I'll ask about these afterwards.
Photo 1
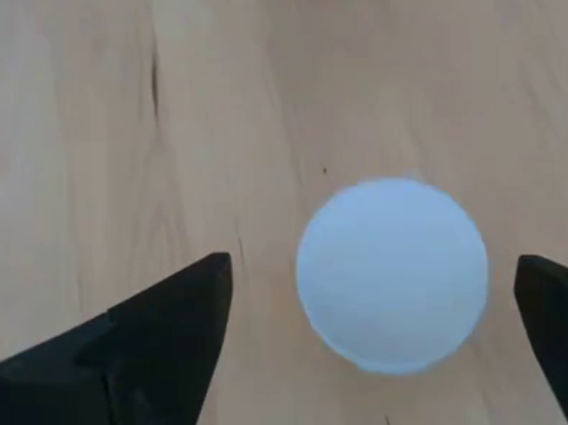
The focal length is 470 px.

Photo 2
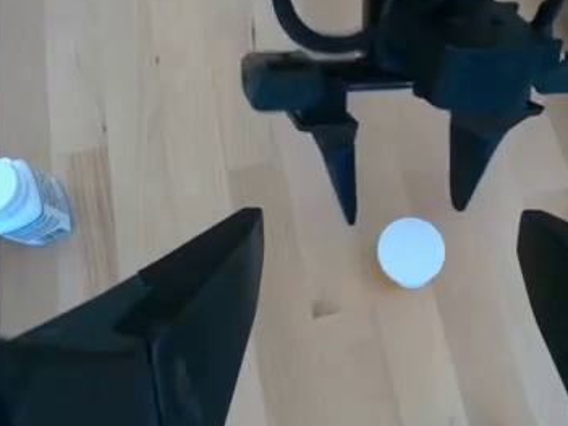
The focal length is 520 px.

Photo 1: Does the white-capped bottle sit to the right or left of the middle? right
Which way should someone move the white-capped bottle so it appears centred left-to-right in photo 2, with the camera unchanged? left
